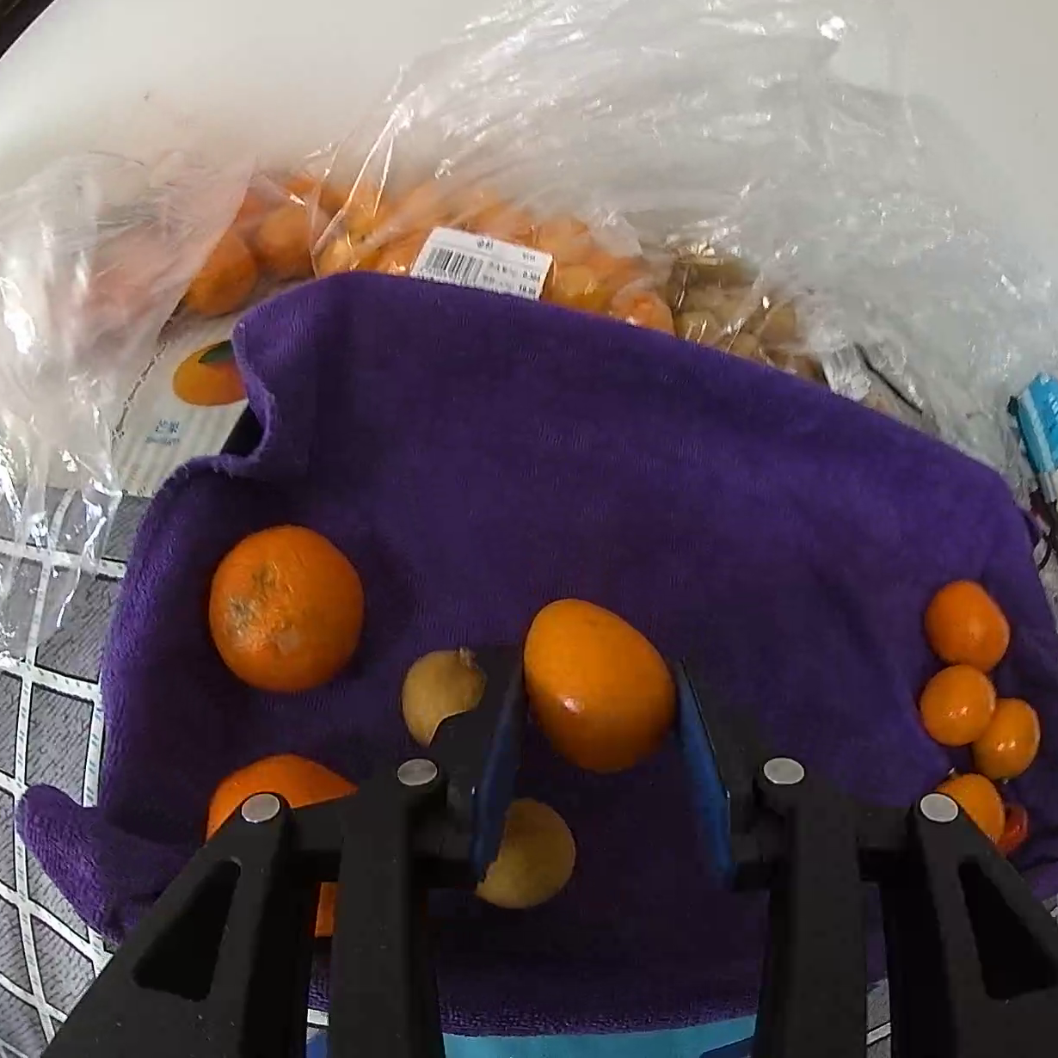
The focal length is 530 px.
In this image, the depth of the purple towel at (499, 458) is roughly 17 cm.
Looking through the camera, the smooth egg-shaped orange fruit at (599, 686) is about 10 cm away.
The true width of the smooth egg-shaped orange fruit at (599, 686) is 3 cm.
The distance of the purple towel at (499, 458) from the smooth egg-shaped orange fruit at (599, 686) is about 9 cm.
